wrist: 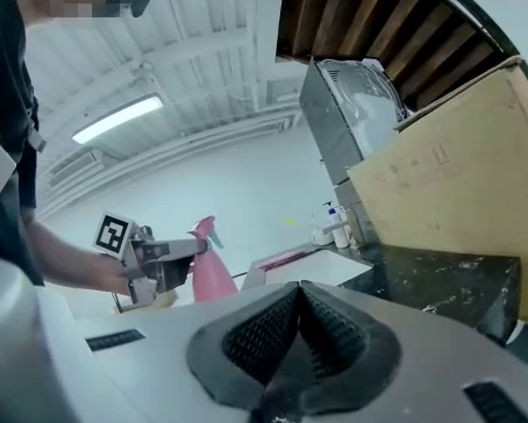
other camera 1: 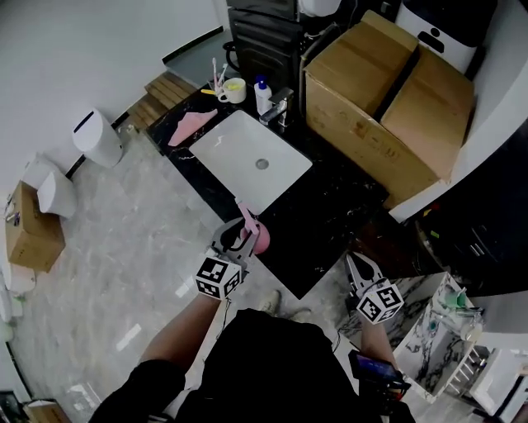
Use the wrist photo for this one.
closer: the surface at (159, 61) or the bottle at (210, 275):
the bottle at (210, 275)
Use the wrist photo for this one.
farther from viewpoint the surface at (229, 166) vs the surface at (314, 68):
the surface at (229, 166)
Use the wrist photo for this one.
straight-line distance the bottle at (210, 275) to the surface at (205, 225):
4 inches
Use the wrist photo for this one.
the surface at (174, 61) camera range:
52 inches
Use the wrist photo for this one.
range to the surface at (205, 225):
14 inches
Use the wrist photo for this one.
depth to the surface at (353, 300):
3 inches
